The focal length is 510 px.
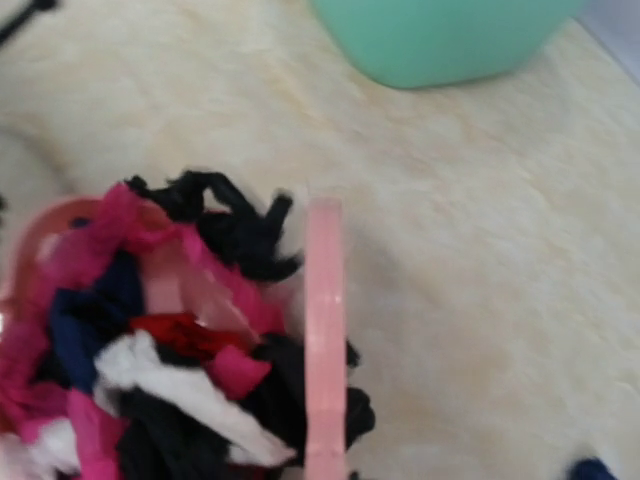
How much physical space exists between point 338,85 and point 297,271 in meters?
0.14

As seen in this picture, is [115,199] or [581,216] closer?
[115,199]

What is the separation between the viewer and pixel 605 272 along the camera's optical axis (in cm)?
33.0

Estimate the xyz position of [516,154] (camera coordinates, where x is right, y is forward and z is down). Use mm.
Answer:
(144, 349, -61)

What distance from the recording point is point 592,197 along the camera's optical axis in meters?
0.35

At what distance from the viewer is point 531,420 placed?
271 mm

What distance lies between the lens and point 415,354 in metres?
0.27

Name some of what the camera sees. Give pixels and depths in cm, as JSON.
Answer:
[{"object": "brush", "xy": [325, 330], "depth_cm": 12.1}]

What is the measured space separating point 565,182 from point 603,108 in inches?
4.40

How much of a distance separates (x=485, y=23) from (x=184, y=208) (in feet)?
0.67

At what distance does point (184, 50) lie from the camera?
31.1 centimetres

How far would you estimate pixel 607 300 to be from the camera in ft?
1.05

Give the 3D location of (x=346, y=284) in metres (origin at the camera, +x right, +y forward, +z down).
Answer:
(0.017, 0.277, 0.024)

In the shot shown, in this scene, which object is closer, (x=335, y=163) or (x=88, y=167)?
(x=88, y=167)

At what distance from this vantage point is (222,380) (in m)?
0.20

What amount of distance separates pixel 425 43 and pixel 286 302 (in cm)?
17.5

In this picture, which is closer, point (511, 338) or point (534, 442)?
point (534, 442)

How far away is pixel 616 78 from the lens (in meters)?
0.43
